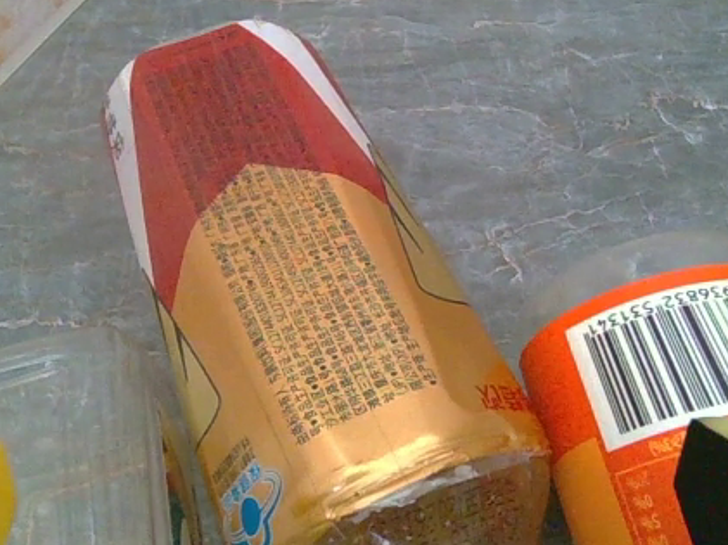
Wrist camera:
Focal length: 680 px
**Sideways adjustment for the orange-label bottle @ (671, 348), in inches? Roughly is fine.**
2 in right

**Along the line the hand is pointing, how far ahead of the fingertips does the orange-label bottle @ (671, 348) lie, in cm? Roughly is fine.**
3 cm

